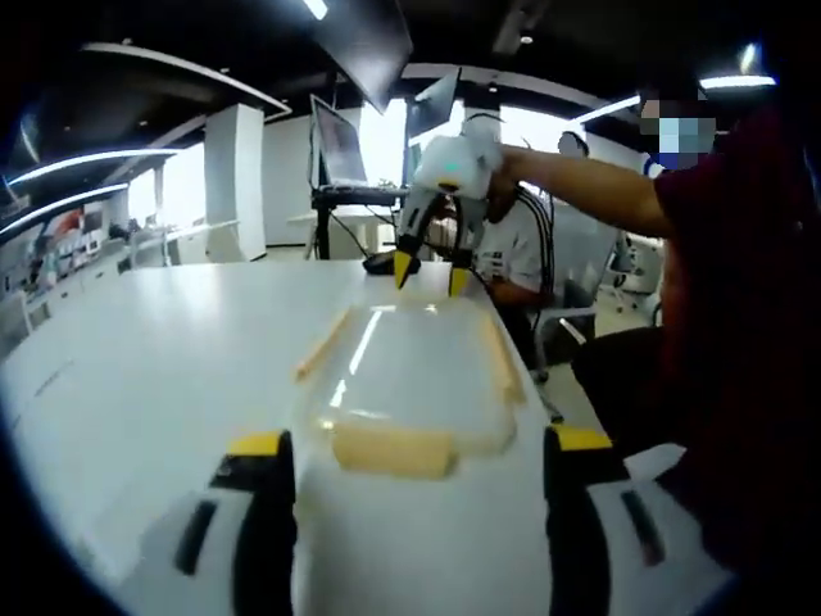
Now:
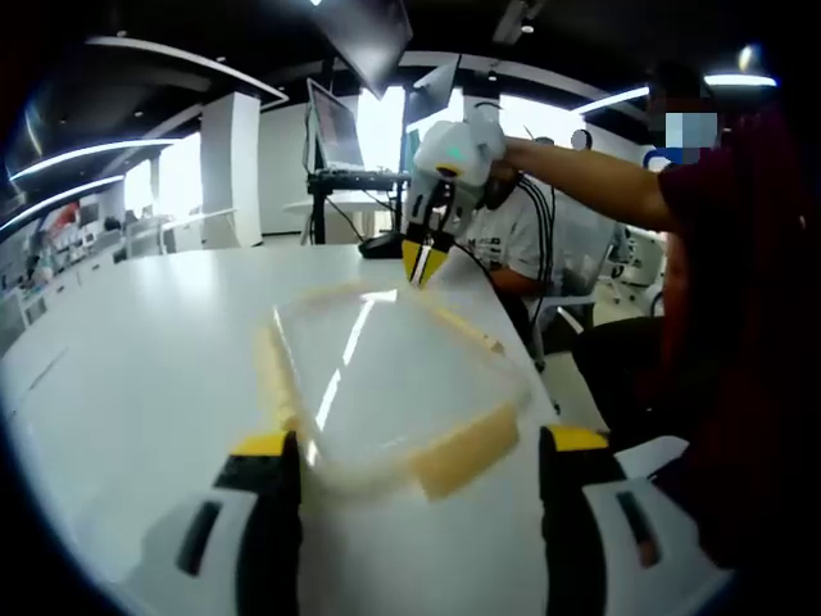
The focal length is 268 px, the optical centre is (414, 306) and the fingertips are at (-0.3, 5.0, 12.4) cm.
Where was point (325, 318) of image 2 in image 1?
[331, 331]
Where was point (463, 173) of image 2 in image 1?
[463, 187]
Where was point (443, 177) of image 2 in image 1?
[442, 191]
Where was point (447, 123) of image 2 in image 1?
[445, 138]
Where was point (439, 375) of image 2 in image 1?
[442, 385]
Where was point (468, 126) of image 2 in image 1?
[467, 139]
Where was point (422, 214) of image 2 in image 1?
[417, 226]
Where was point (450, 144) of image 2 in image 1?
[450, 158]
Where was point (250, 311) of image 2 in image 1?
[255, 324]
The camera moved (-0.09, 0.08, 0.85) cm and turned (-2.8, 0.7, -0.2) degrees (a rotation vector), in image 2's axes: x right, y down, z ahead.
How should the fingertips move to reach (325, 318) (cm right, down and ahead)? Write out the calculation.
Same point in image 1: (331, 331)
Lens distortion: small
With the camera's turn undone = (331, 331) rotated by (2.8, -0.7, 0.2) degrees = (328, 318)
Disparity in x = 328 − 325 = 3 px, too small to triangulate
Depth ≈ 25.7 cm
Right of the camera ≈ -8.9 cm
Down from the camera ≈ 1.2 cm
From the fingertips = (right, down, depth) − fingertips = (-8.9, 1.2, 25.7) − (-0.3, 5.0, 12.4) = (-8.6, -3.8, 13.3) cm
Between the fingers? no
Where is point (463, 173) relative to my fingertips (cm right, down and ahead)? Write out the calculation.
Same point in image 1: (463, 187)
Lens distortion: small
With the camera's turn undone = (463, 187) rotated by (2.8, -0.7, 0.2) degrees = (461, 171)
Disparity in x = 461 − 463 = -2 px, too small to triangulate
Depth ≈ 24.1 cm
Right of the camera ≈ 4.9 cm
Down from the camera ≈ -13.2 cm
From the fingertips = (right, down, depth) − fingertips = (4.9, -13.2, 24.1) − (-0.3, 5.0, 12.4) = (5.2, -18.2, 11.7) cm
Between the fingers? no
